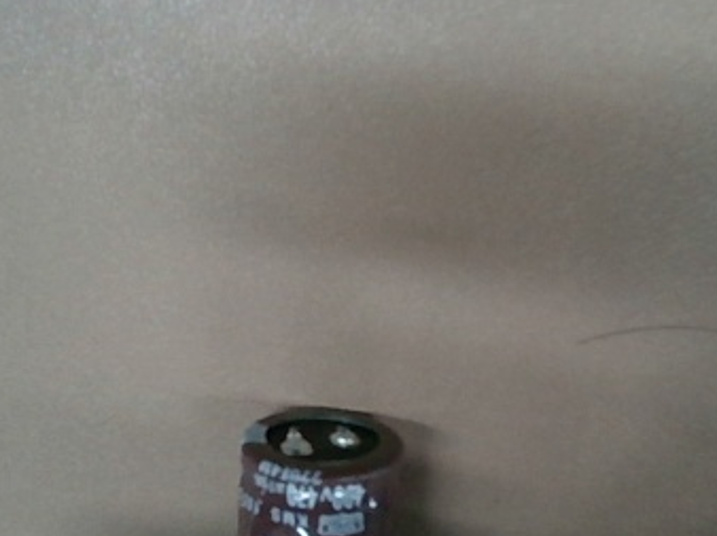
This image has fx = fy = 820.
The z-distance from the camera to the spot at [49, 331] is 16.7cm.
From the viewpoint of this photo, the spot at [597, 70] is 14.6cm away.
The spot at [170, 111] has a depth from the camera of 15.6cm.
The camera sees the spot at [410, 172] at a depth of 15.3cm.
